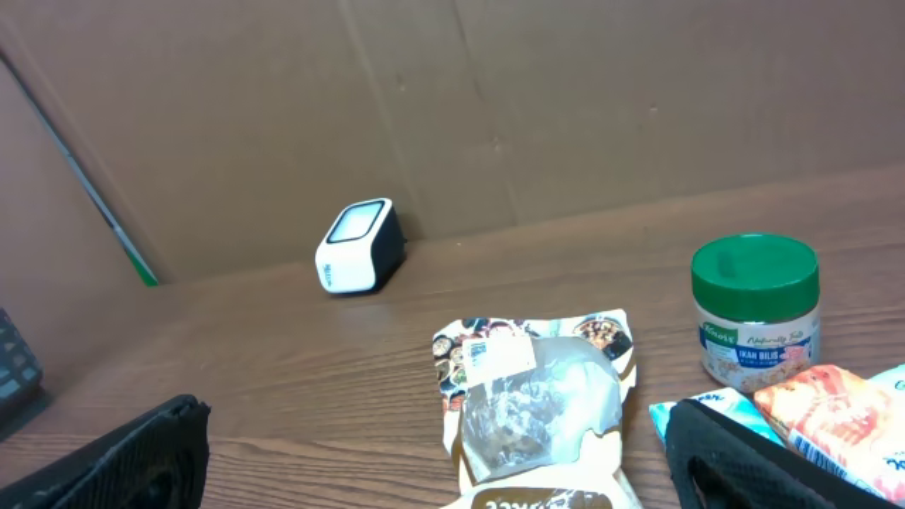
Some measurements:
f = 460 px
from the fingertips, is the snack bag at column 535, row 375 under 5.5 in away
No.
What is the depth value of the jar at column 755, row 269 in inches? Number only.
10.5
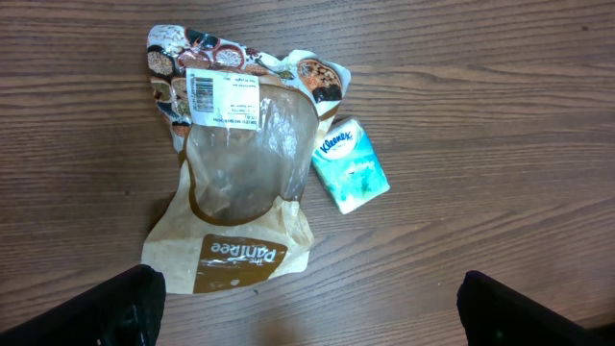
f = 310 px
from the fingertips, is the Kleenex tissue pack under 5.1 in away
No.
What is the depth value of the snack bag at column 248, row 104 in inches? Number only.
8.7
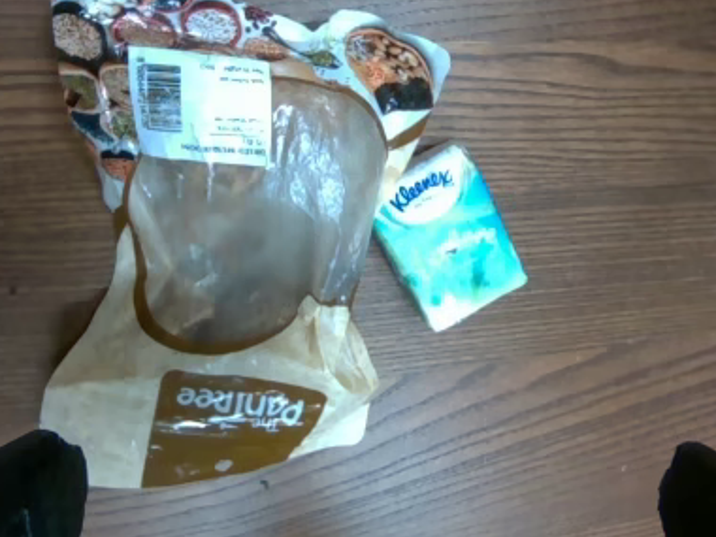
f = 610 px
from the fingertips, is the Kleenex tissue pack under 4 in away
No.
